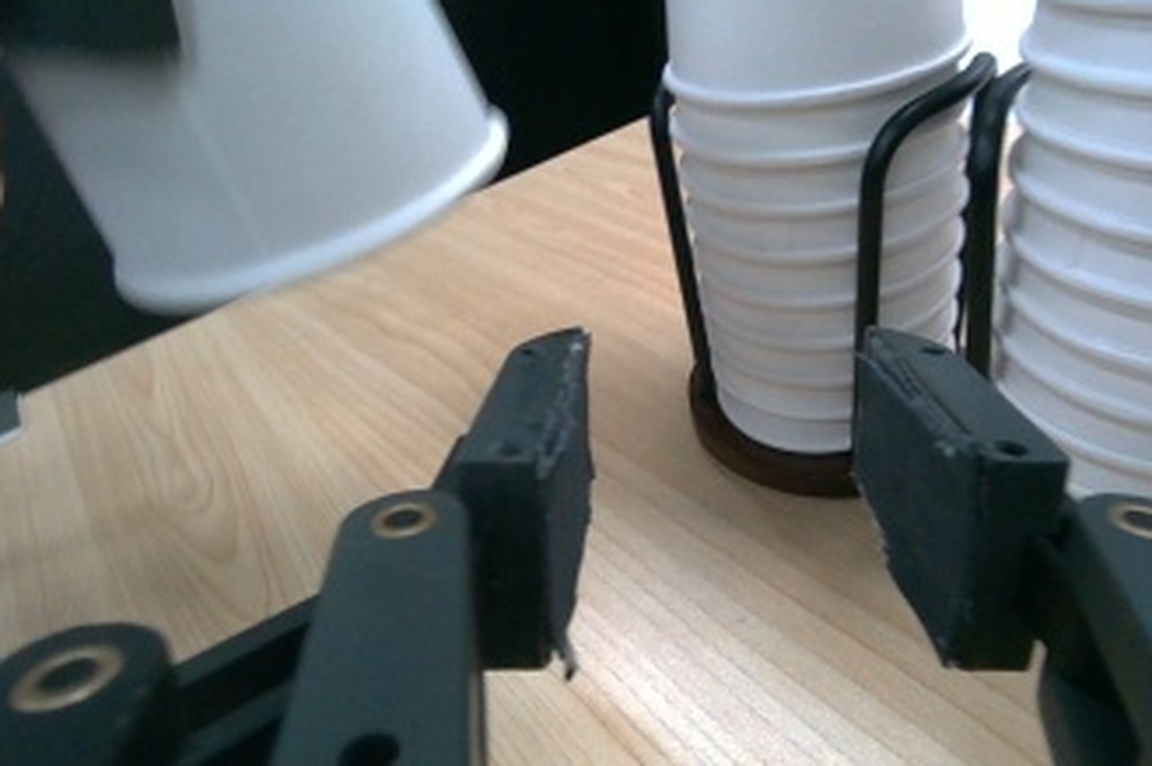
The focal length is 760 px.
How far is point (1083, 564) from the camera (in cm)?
6.6
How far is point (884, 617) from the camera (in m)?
0.21
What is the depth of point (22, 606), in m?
0.27
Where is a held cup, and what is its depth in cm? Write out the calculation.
Location: (267, 99)
Opposite edges: (74, 183), (434, 4)
Apparent size = sqrt((434 - 74)^2 + (183 - 4)^2) = 402 px
Physical size: about 7.1 cm
Depth = focal length * physical size / apparent size = 760 * 7.1 / 402 = 13.4 cm
